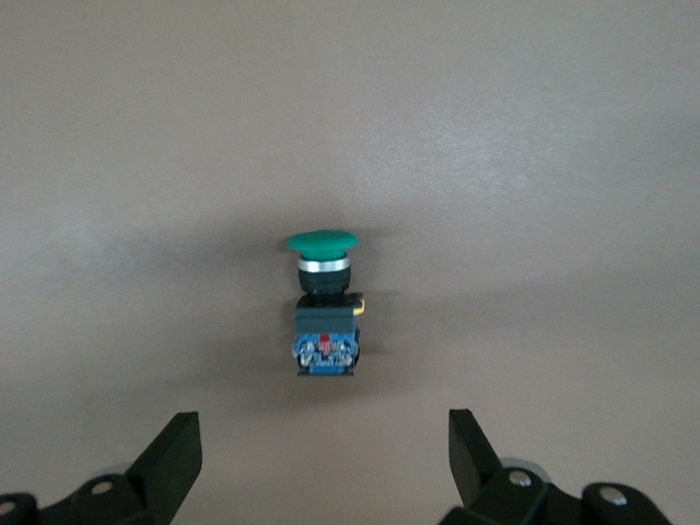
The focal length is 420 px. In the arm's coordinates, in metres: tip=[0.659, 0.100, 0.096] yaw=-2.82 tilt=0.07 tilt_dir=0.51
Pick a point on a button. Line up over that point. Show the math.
Button: at (324, 308)
Going straight down, the gripper lands at: (339, 360)
Gap right in the image ≈ -0.008 m
Gap up in the image ≈ 0.028 m
Image right, in the arm's axes = (cos(yaw), sin(yaw)) = (cos(-2.82), sin(-2.82)) = (-0.949, -0.316)
Image up, in the arm's axes = (-sin(yaw), cos(yaw)) = (0.316, -0.949)
Move = gap right × image right + gap up × image up = -0.008 × (-0.949, -0.316) + 0.028 × (0.316, -0.949) = (0.016, -0.024) m
Target = tip + move = (0.659, 0.100) + (0.016, -0.024) = (0.675, 0.076) m
Length of the move = √(0.016² + (-0.024)²) = 0.029 m
Lined up already (within 0.02 m)? 0.029 ≥ 0.02, so no
